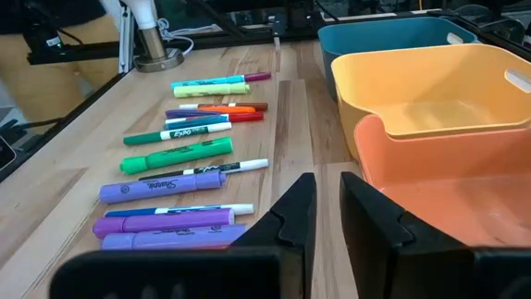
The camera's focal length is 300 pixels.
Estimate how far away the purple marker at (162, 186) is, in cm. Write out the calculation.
Actual size: about 12.2 cm
Endpoints: (99, 195), (225, 178)
Apparent size = sqrt((225 - 99)^2 + (195 - 178)^2) = 127 px
Distance = focal length * actual size / apparent size = 300 * 12.2 / 127 = 28.8 cm
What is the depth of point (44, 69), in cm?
76.1
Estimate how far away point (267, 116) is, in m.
0.417
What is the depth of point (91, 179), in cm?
33.2
